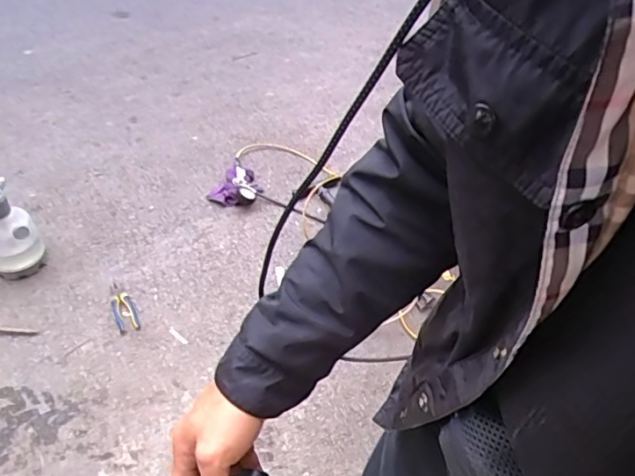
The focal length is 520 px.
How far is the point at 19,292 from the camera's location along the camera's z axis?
56.13 inches

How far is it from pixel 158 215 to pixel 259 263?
38.5 centimetres

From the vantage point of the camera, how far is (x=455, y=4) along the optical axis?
24.3cm

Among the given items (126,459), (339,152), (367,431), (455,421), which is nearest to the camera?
(455,421)

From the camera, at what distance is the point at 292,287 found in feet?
1.382

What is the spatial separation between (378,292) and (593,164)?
23.1cm

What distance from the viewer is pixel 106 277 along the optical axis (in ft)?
4.982

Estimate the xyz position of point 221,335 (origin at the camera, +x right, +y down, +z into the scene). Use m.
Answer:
(-0.275, 0.278, 1.480)

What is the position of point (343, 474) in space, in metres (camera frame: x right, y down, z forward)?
(0.063, 0.571, 1.248)

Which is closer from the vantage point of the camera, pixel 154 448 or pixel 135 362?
pixel 154 448

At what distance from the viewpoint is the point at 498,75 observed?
0.742ft

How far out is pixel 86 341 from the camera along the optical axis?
1382 mm

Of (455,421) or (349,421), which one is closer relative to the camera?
(455,421)

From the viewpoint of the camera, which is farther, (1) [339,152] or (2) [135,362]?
(1) [339,152]

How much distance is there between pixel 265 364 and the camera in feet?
1.361

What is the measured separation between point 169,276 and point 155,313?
0.466 feet

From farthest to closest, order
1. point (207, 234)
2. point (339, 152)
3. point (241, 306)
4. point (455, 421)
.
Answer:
point (339, 152), point (207, 234), point (241, 306), point (455, 421)

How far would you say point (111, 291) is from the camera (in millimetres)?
1493

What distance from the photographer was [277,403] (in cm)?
42.9

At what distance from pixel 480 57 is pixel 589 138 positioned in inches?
2.68

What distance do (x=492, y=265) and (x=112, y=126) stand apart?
76.13 inches

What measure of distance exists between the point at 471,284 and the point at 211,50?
8.441 feet

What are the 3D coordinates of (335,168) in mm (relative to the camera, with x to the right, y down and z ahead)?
(67, -267, 1980)
